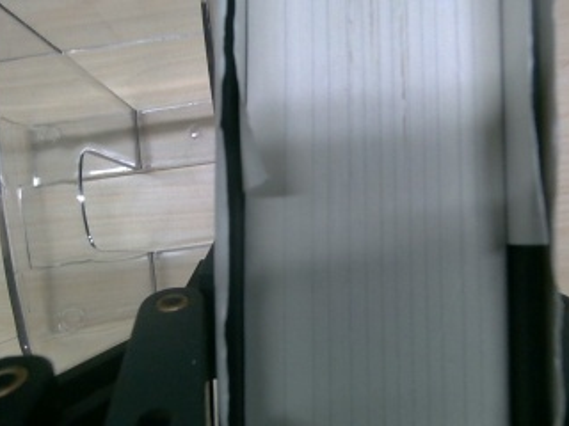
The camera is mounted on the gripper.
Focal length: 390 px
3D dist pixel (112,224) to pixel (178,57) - 4.8 in.
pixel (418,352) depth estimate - 2.4 in.
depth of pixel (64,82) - 10.4 in.
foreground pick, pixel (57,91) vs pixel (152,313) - Pixel (152,313).
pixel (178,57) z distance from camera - 10.5 in.
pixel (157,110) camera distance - 10.4 in.
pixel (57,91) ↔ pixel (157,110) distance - 2.7 in.
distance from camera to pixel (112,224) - 10.3 in.
